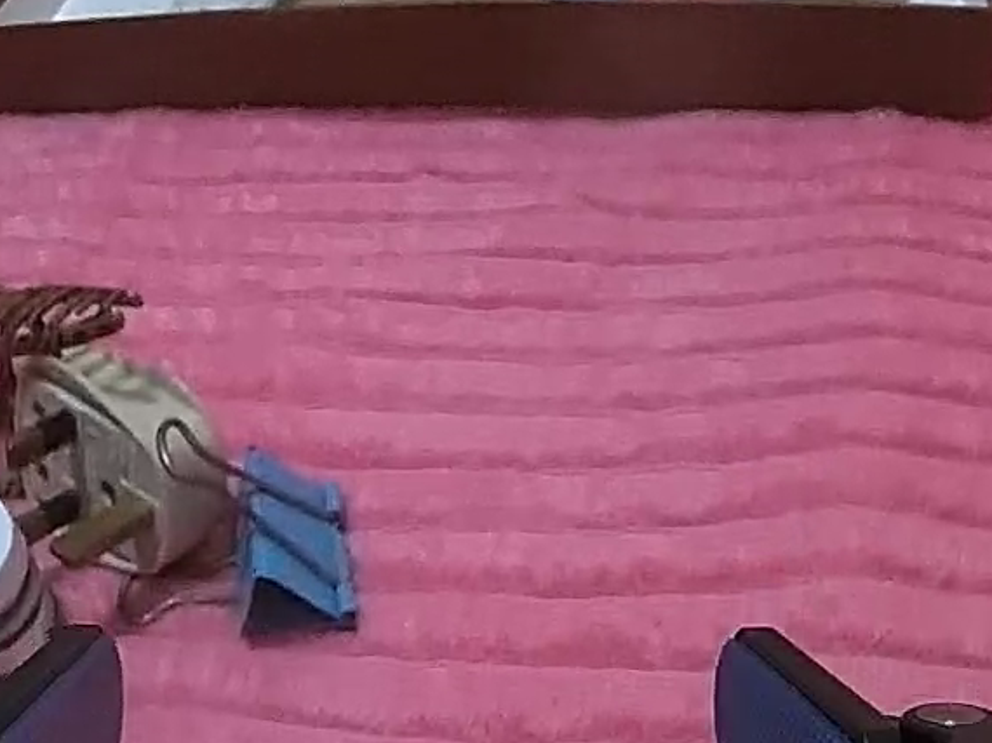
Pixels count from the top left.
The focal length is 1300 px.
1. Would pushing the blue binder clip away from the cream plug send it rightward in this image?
Yes
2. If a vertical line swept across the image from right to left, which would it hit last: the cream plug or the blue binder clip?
The cream plug
